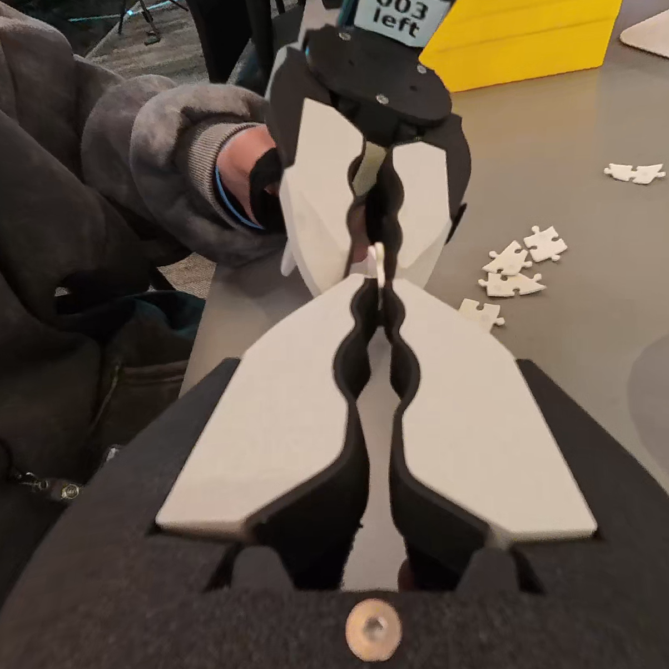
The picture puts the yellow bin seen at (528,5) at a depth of 0.420 metres.
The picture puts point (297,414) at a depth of 0.083 metres.
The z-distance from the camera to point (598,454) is 0.071 metres.
